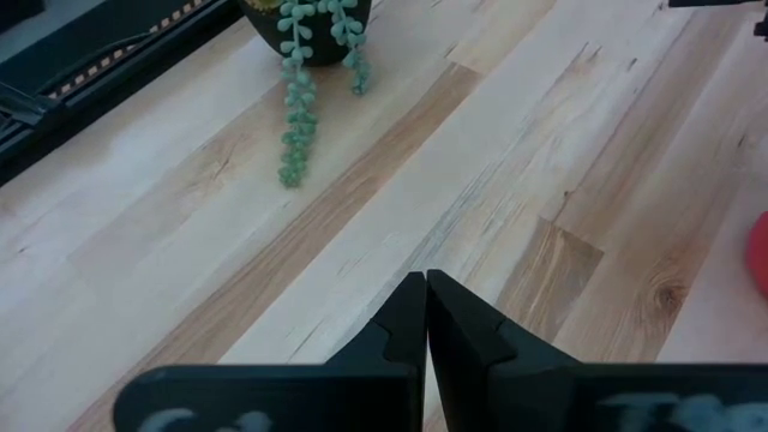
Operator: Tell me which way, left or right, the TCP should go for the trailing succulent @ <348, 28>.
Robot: left
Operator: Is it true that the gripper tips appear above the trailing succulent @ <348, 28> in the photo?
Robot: no
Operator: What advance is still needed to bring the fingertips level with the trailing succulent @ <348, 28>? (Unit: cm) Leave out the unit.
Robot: 19.2
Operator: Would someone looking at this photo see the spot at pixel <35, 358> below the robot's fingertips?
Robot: yes
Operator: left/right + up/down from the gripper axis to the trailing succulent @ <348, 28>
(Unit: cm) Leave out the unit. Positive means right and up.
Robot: (-3.7, 8.8)
